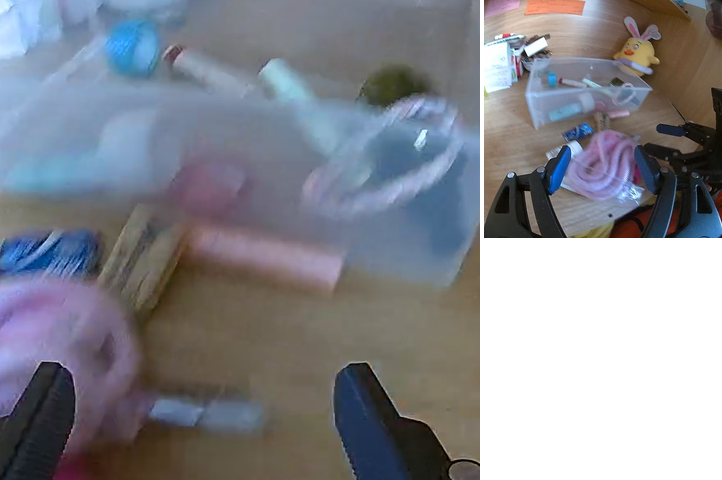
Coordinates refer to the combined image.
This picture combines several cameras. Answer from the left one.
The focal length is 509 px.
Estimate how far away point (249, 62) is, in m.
0.309
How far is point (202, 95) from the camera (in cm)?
16.3
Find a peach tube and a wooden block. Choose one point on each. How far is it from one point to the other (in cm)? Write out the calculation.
Peach tube: pixel (265, 263), depth: about 19.6 cm
Wooden block: pixel (146, 263), depth: about 19.3 cm
Difference across the image: about 4.6 cm
Depth difference = 19.6 - 19.3 = 0.3 cm
Straight-line distance = sqrt(difference across the image^2 + depth difference^2) = sqrt(4.6^2 + 0.3^2) = 4.6 cm
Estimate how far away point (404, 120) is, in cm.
14.2
